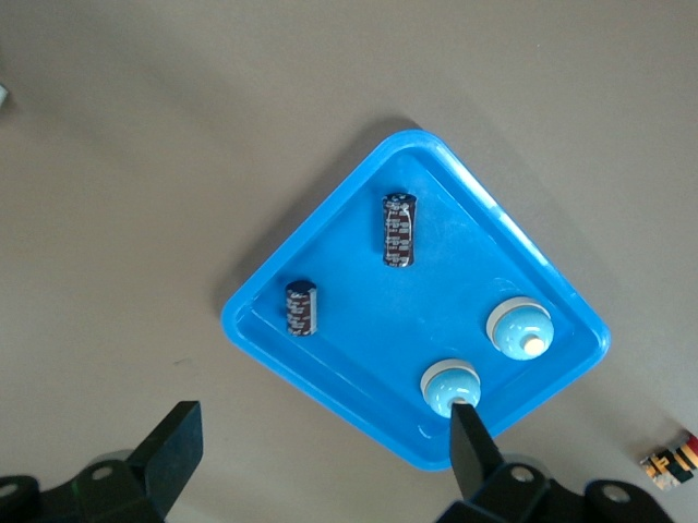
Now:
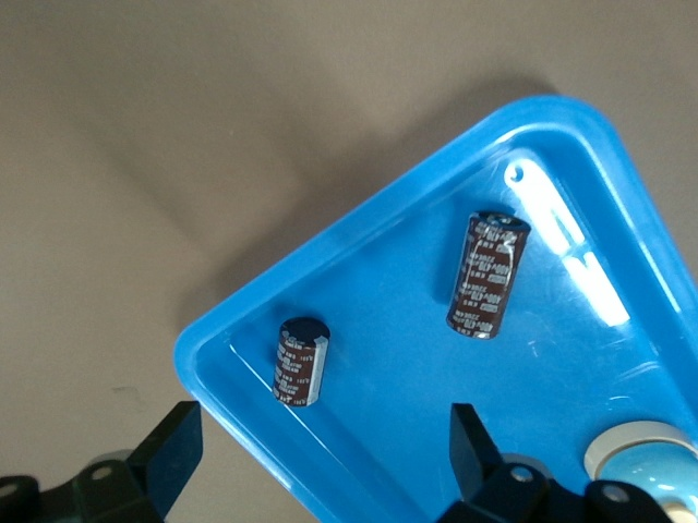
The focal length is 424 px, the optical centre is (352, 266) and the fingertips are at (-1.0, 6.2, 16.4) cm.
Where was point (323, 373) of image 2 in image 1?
[317, 311]
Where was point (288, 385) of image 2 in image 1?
[297, 323]
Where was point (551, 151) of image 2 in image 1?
[419, 156]
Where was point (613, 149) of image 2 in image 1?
[446, 152]
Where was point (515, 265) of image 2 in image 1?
[412, 220]
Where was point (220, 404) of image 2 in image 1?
[256, 348]
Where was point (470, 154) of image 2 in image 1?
[374, 165]
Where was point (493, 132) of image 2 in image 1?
[383, 152]
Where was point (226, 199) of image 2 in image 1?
[234, 218]
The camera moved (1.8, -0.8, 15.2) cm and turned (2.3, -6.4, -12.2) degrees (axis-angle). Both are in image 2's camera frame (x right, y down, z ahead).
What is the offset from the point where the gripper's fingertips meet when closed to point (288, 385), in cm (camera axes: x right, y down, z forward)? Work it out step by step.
In image 1: (297, 323)
Lens distortion: small
Without the rotation = (297, 323) rotated by (-2.3, 6.4, 12.2) degrees = (332, 332)
Shift in y = 332 − 385 = -53 px
Pixels from centre = 332 − 266 = 66 px
Depth = (focal length × move down − pixels from centre × move ahead) / shift = (424 × (-0.8) − 66 × 15.2) / (-53) = (-339.2 − 1003.2) / (-53) = -1342.4 / (-53) = 25.3 cm
Right of the camera = (x − centre x) × depth / focal length = (288 − 352) × 25.3 / 424 = -3.8 cm
Down from the camera = (y − centre y) × depth / focal length = (385 − 266) × 25.3 / 424 = 7.1 cm
From the fingertips = (right, down, depth) − fingertips = (-3.8, 7.1, 25.3) − (-1.0, 6.2, 16.4) = (-2.8, 0.9, 8.9) cm
Would the fingertips close on that exact spot? no
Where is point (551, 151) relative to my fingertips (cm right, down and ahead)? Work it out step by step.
In image 1: (419, 156)
Lens distortion: small
Without the rotation = (419, 156) rotated by (-2.3, 6.4, 12.2) degrees = (488, 193)
Shift in x = 488 − 551 = -63 px
Pixels from centre = 488 − 352 = 136 px
Depth = (focal length × move right − pixels from centre × move ahead) / shift = (424 × 1.8 − 136 × 15.2) / (-63) = (763.2 − 2067.2) / (-63) = -1304 / (-63) = 20.7 cm
Right of the camera = (x − centre x) × depth / focal length = (551 − 352) × 20.7 / 424 = 9.7 cm
Down from the camera = (y − centre y) × depth / focal length = (151 − 266) × 20.7 / 424 = -5.6 cm
From the fingertips = (right, down, depth) − fingertips = (9.7, -5.6, 20.7) − (-1.0, 6.2, 16.4) = (10.7, -11.8, 4.3) cm
Would the fingertips close on that exact spot? no
